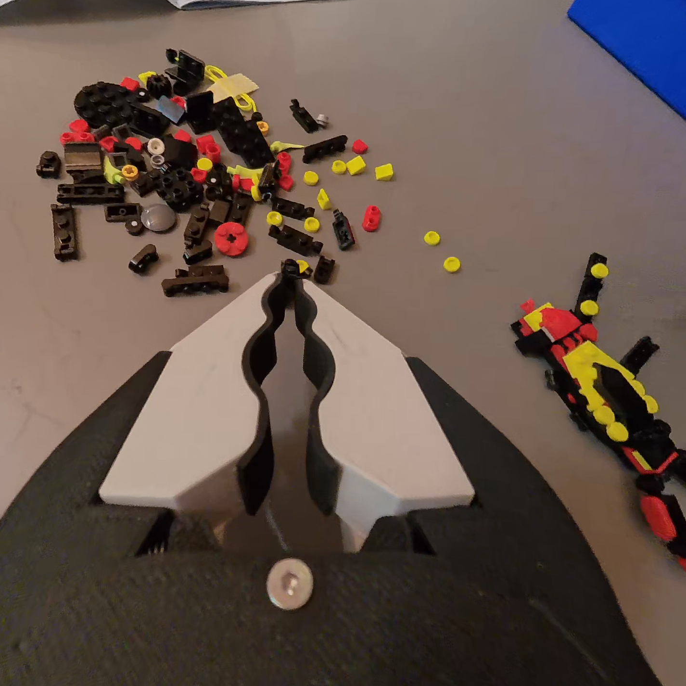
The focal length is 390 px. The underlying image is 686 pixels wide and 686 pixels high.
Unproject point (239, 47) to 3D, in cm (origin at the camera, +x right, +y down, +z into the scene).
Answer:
(-6.7, -18.9, 22.9)

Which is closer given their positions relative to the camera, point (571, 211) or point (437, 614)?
point (437, 614)

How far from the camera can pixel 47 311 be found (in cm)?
14.7

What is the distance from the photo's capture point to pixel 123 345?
0.152 metres

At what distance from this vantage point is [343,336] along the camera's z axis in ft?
0.340

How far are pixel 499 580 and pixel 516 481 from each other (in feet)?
0.060

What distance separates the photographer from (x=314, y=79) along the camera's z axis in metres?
0.237

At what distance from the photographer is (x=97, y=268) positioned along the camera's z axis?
15.9 centimetres

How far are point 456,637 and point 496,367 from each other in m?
0.166

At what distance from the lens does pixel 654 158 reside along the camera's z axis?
303mm

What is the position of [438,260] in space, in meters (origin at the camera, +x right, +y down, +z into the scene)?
(0.050, -0.046, 0.216)

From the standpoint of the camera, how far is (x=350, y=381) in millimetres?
89

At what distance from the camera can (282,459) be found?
6.19 inches

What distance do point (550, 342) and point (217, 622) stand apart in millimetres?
185

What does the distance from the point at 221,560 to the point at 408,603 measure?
0.025 m

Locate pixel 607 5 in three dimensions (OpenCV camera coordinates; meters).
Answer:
(0.209, -0.272, 0.323)

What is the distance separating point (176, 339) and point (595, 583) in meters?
0.150

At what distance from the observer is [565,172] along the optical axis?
271 millimetres

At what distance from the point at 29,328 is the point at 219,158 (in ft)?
0.398
